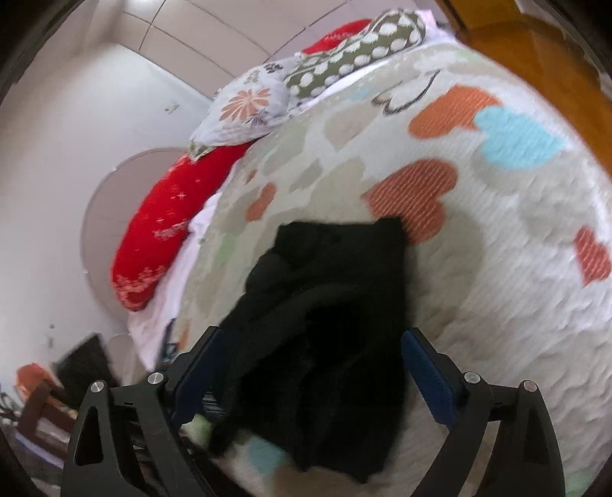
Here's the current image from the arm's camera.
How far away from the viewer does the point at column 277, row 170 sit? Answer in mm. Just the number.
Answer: 423
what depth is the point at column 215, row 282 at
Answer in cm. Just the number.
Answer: 41.6
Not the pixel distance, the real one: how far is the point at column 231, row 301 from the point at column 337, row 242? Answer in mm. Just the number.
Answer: 206
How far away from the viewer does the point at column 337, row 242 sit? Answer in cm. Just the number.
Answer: 21.0
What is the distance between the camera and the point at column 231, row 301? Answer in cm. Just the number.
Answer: 33.8
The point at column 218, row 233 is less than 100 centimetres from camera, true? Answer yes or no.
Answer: yes
